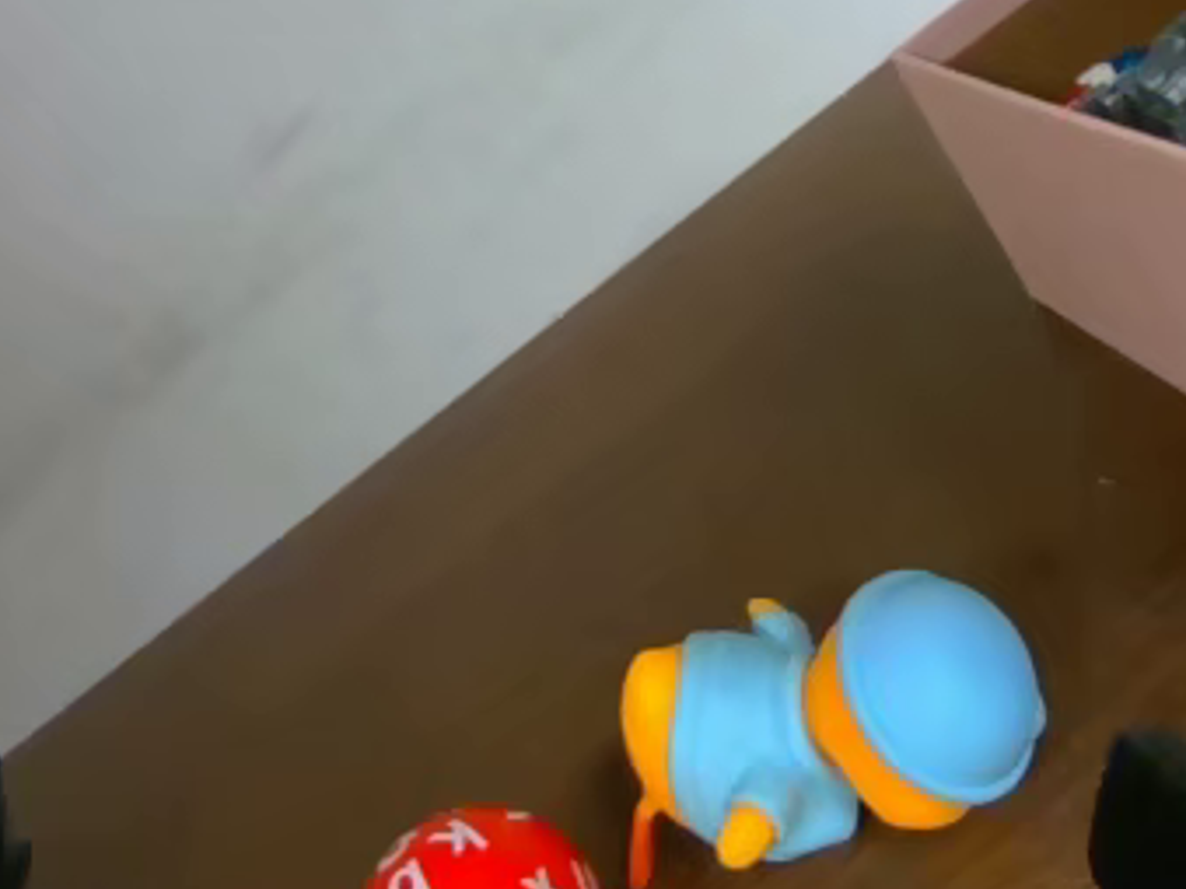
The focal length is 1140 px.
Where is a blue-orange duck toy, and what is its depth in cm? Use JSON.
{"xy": [785, 726], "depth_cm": 27.7}
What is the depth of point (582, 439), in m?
0.53
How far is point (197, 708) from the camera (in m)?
0.57
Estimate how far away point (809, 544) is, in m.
0.37
